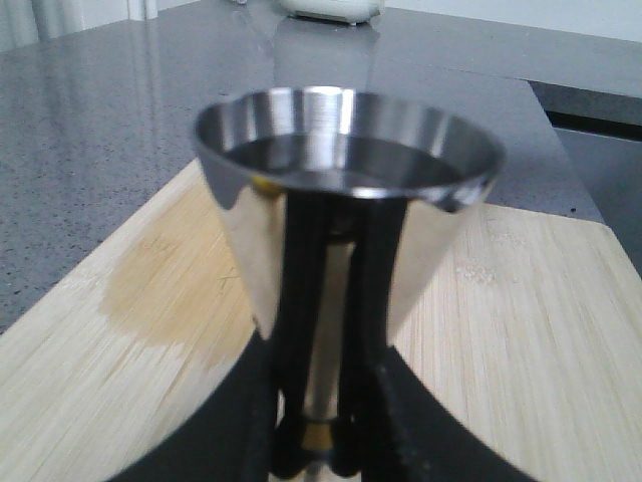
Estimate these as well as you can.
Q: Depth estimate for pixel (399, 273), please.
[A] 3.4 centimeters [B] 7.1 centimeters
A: [B] 7.1 centimeters
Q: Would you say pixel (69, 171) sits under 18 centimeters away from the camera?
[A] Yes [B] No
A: [B] No
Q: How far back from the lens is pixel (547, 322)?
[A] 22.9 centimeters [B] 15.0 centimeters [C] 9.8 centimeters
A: [A] 22.9 centimeters
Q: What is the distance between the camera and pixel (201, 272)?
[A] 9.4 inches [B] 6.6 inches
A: [A] 9.4 inches
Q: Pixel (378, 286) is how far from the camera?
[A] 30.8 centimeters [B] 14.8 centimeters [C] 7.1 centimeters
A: [C] 7.1 centimeters
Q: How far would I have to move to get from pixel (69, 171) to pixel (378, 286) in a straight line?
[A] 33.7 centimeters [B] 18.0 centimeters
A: [A] 33.7 centimeters
